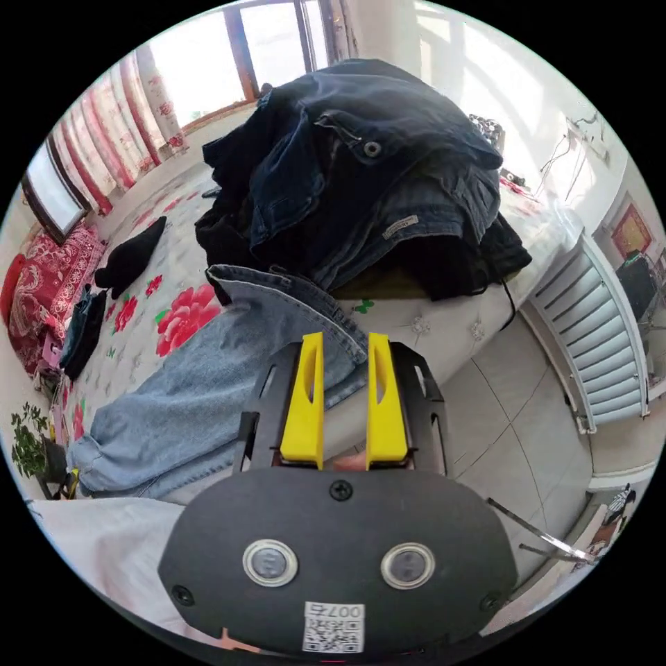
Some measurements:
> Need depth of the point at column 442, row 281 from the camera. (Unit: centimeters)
39.6
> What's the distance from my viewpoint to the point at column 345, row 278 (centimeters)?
42.6
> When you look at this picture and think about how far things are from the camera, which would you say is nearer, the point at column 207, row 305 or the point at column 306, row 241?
point at column 306, row 241
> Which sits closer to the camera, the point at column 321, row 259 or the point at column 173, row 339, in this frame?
point at column 321, row 259
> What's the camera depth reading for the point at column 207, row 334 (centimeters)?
42.9
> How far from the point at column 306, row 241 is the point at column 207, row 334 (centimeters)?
32.5
